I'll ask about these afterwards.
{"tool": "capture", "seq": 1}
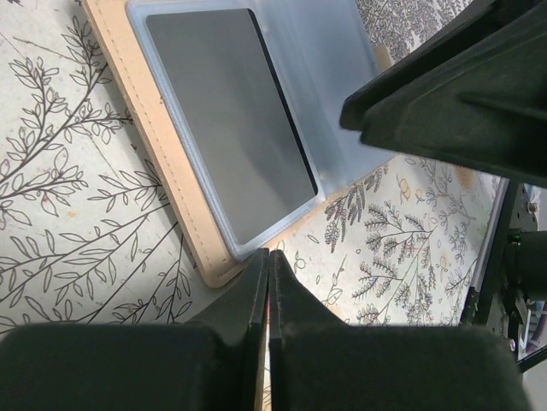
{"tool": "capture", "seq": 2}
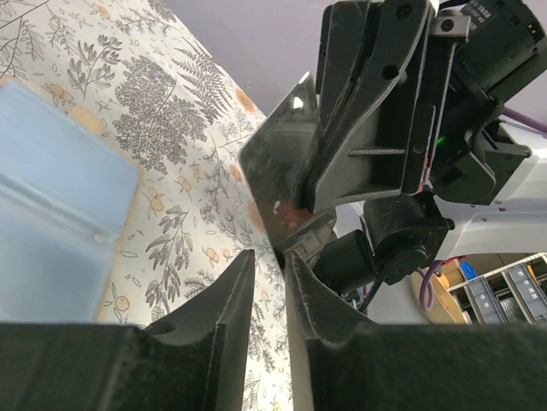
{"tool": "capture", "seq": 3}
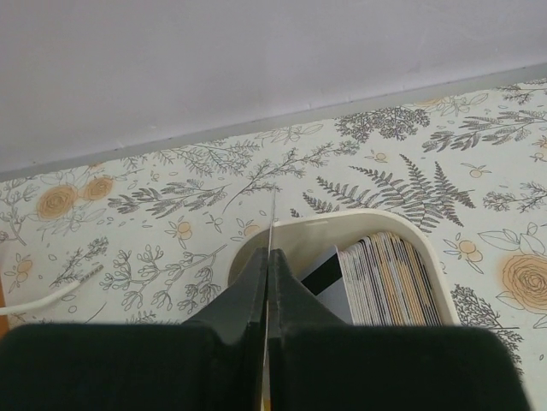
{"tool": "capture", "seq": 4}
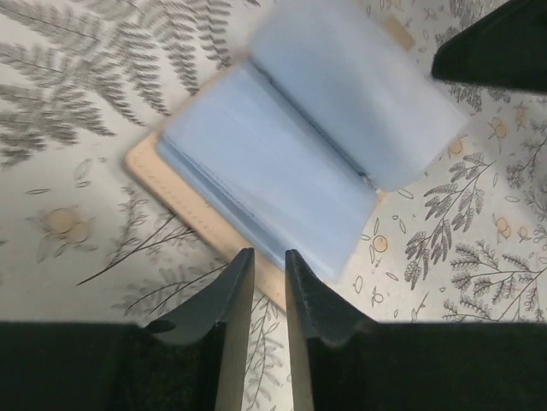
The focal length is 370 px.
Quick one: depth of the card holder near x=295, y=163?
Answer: 16.7 cm
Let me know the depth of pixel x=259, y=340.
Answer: 16.2 cm
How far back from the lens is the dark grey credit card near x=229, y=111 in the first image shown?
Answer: 14.3 cm
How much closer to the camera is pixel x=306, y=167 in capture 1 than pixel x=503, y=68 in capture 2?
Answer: 7.7 cm
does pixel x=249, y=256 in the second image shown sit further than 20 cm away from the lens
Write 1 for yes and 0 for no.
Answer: 0
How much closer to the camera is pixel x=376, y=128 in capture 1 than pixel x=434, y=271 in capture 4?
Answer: 7.9 cm
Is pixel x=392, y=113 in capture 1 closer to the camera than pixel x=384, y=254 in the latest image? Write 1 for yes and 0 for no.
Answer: 1
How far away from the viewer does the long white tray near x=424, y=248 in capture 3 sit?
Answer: 17.4 cm
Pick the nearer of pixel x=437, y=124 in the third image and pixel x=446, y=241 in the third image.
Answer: pixel x=446, y=241 in the third image
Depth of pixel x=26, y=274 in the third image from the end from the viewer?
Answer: 18.0 cm
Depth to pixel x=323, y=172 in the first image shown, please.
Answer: 17.7 cm
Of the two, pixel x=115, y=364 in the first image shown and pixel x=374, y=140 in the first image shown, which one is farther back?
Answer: pixel x=374, y=140 in the first image shown
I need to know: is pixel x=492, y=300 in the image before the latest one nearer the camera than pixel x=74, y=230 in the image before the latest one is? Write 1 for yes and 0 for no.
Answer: 1
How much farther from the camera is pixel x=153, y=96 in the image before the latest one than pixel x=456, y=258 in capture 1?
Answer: 5.7 cm
